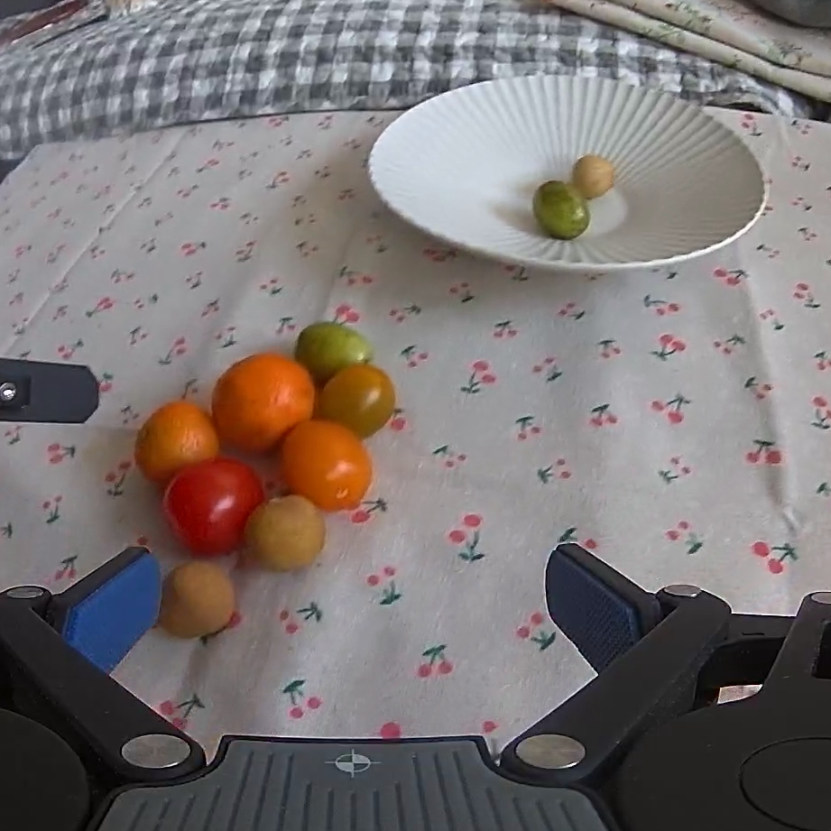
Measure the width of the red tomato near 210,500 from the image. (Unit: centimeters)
3.2
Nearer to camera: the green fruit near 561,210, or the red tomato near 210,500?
red tomato
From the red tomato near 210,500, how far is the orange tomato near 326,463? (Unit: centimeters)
4.4
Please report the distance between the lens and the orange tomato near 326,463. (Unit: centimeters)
24.5
